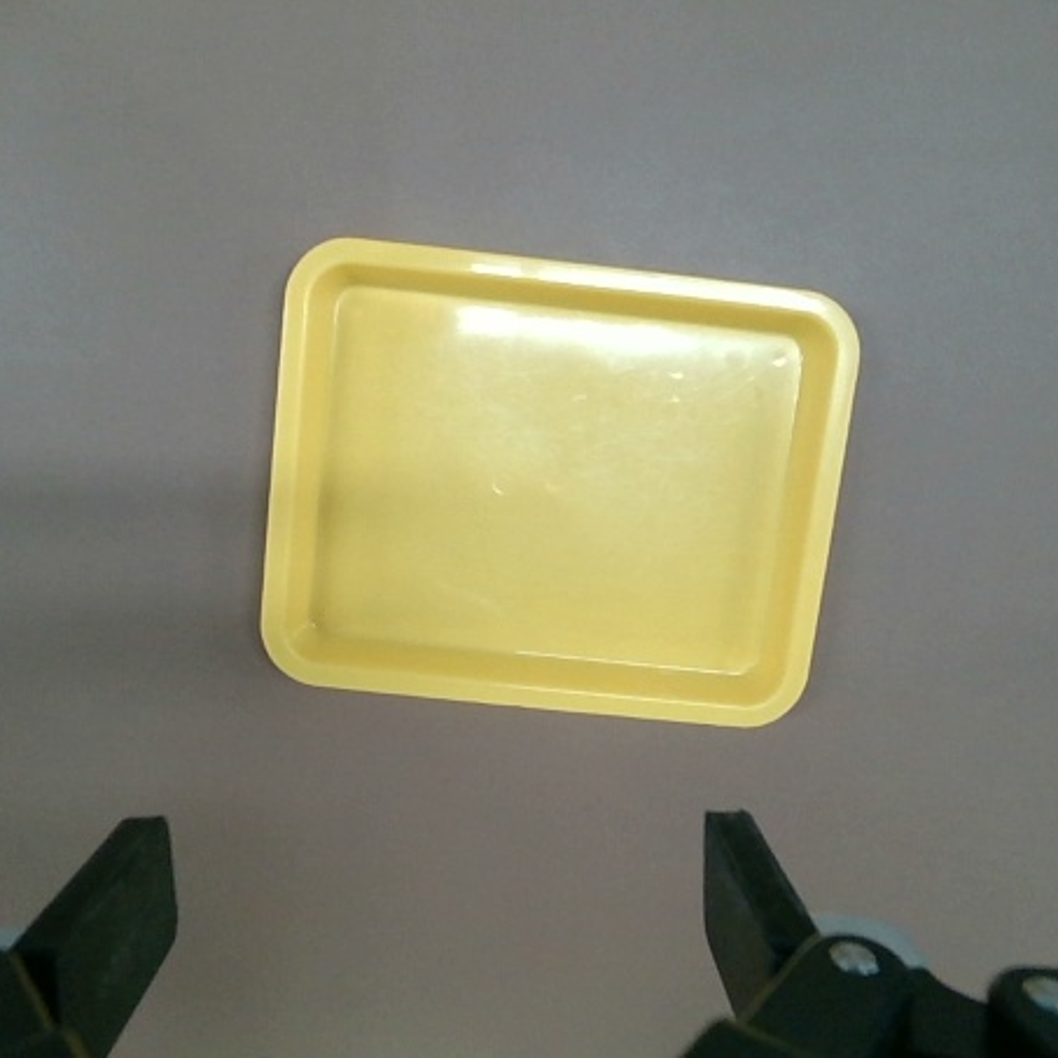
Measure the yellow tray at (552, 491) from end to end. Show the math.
True span ≈ 33.8 cm
Edge pixels: (274, 456), (832, 512)
Apparent span = √((832 - 274)² + (512 - 456)²) = 561 px
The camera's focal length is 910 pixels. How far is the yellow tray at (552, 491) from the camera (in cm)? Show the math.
Depth = focal length × true span / apparent span = 910 × 33.8 / 561 = 54.8 cm
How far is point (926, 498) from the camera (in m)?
0.56
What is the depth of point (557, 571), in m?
0.57
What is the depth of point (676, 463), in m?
0.56
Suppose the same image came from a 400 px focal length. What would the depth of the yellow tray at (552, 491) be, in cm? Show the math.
Depth = focal length × true span / apparent span = 400 × 33.8 / 561 = 24.1 cm
